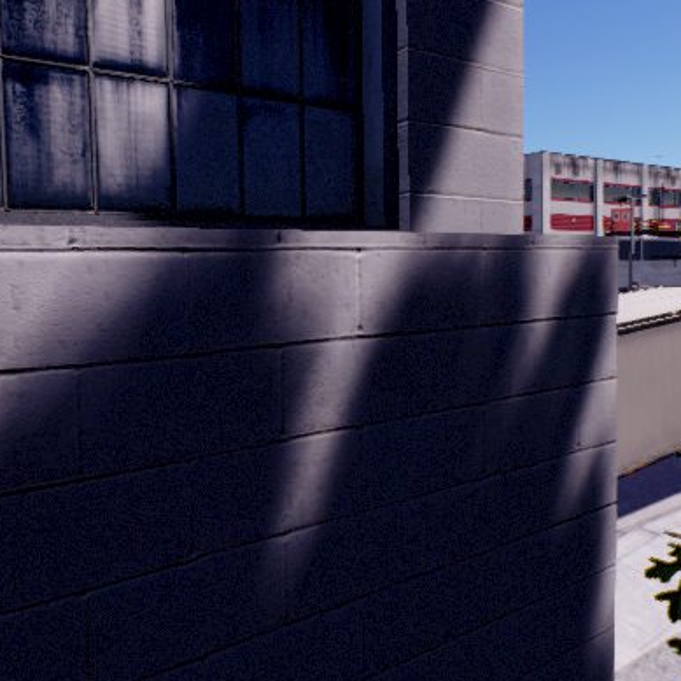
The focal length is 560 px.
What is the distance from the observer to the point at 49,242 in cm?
93

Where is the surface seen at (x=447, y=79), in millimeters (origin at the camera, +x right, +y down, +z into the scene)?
(318, -792, 1682)

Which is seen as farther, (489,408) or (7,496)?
(489,408)

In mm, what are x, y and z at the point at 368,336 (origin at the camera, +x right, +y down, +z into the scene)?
(62, -12, 1351)

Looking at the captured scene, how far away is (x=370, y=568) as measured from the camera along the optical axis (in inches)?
55.9

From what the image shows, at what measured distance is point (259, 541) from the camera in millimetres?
1234

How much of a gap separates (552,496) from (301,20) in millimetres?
1587

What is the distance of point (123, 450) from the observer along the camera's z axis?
104 centimetres

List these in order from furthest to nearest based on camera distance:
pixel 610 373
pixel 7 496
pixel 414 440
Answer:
pixel 610 373 → pixel 414 440 → pixel 7 496

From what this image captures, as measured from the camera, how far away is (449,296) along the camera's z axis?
149cm

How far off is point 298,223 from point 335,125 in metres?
0.32

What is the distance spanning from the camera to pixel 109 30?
124 cm

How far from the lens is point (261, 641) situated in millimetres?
1261

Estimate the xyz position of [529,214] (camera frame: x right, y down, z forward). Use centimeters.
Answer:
(1729, -1186, 5336)

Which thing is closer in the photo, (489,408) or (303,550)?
(303,550)

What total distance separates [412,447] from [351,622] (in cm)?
44

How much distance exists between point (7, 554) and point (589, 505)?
167 cm

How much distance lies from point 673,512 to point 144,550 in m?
13.2

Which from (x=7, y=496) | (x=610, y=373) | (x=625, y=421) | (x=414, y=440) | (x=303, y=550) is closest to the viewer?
(x=7, y=496)

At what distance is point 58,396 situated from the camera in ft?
3.16

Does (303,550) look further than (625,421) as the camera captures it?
No

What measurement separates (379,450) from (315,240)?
53 cm

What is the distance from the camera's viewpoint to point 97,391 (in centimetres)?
100
